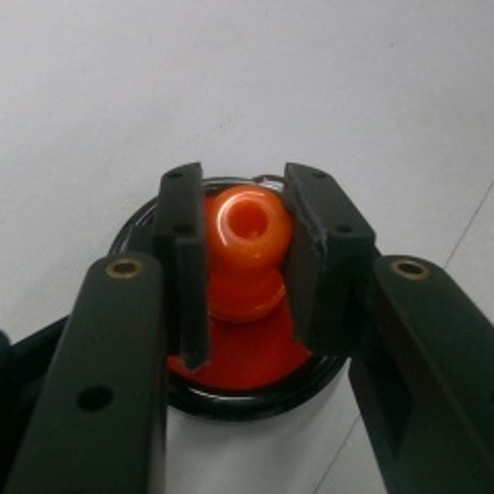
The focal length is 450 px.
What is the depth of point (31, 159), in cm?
14.9
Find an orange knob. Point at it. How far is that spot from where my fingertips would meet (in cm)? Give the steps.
Where the fingertips would meet: at (231, 227), depth ~ 10.8 cm
Orange knob: at (250, 221), depth ~ 10.5 cm
Ahead = object depth - fingertip depth = 10.5 - 10.8 = -0.3 cm
Right of the fingertips ~ 0.4 cm
Down from the fingertips ~ -0.1 cm
Straight-line distance = sqrt(ahead**2 + right**2 + down**2) = sqrt((-0.3)**2 + 0.4**2 + (-0.1)**2) = 0.5 cm
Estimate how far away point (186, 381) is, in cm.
10.5
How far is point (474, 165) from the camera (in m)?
0.15
